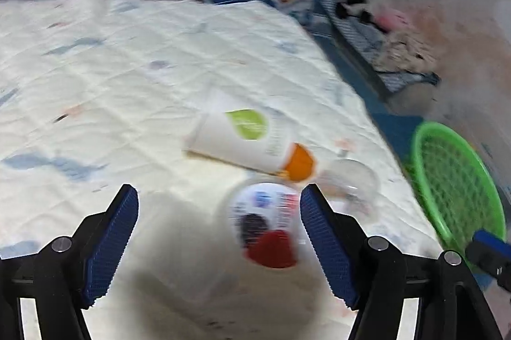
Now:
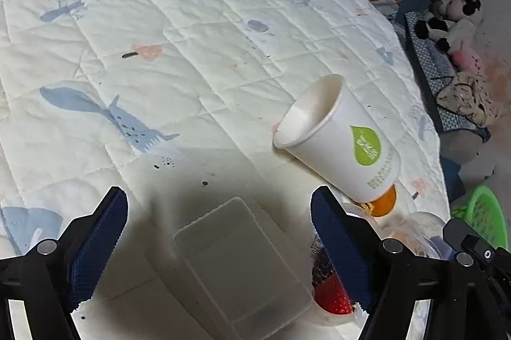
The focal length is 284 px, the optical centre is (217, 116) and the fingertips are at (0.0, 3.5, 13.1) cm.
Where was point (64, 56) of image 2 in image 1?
[14, 132]
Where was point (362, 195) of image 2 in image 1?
[269, 165]
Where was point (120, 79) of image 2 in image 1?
[58, 137]
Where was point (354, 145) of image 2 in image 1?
[234, 126]
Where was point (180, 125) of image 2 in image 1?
[108, 157]
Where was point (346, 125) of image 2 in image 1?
[220, 113]
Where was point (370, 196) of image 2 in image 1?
[277, 164]
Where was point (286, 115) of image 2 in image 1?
[192, 125]
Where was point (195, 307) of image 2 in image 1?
[151, 288]
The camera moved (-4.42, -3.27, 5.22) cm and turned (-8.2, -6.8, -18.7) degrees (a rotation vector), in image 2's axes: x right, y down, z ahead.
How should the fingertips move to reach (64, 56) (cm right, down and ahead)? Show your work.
Match in image 1: (14, 132)
Lens distortion: too large to triangulate
Depth ≈ 19.9 cm
Right of the camera ≈ -12.2 cm
Down from the camera ≈ -4.8 cm
Offset = (right, down, depth) - fingertips = (-12.2, -4.8, 19.9) - (0.0, 3.5, 13.1) = (-12.2, -8.3, 6.8) cm
Would the fingertips close on that exact spot? no
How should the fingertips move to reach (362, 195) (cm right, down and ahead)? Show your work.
Match in image 1: (269, 165)
Lens distortion: too large to triangulate
Depth ≈ 18.1 cm
Right of the camera ≈ 10.5 cm
Down from the camera ≈ 5.7 cm
Offset = (right, down, depth) - fingertips = (10.5, 5.7, 18.1) - (0.0, 3.5, 13.1) = (10.5, 2.2, 5.0) cm
Would the fingertips close on that exact spot? no
